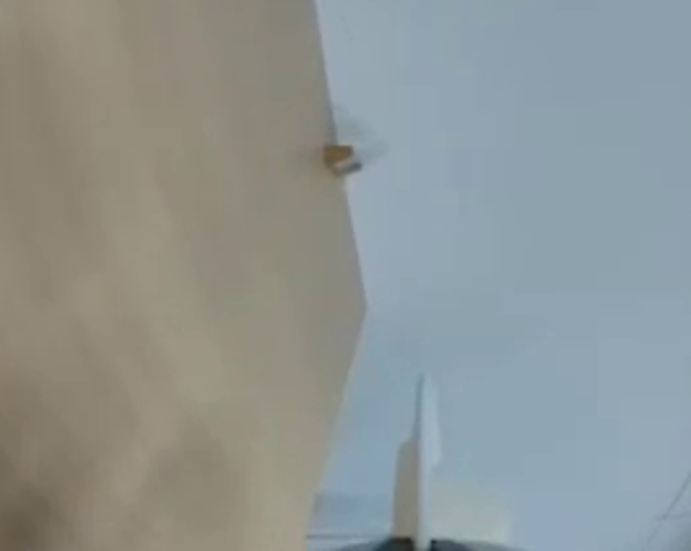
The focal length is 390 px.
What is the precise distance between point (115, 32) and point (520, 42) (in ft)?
2.679

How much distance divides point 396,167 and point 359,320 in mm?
401

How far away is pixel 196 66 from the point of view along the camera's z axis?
16.35 inches

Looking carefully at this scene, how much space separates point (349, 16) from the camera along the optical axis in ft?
2.719

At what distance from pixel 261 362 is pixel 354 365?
0.767 meters

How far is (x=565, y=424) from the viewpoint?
1.232 metres

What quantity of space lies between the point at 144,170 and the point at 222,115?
0.544 ft

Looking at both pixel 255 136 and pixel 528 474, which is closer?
pixel 255 136

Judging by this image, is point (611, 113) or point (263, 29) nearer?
point (263, 29)

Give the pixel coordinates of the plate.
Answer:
(419, 471)

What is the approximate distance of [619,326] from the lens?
103.3cm

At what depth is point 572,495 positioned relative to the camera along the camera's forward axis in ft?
4.621

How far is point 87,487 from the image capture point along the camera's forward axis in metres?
0.227

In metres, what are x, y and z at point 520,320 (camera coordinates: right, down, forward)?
(0.517, 0.123, 1.082)

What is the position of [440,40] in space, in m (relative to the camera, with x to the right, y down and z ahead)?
(0.194, -0.529, 0.819)

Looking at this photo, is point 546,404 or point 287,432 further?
point 546,404

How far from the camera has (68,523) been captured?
0.204m

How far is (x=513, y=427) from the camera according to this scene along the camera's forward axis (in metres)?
1.270
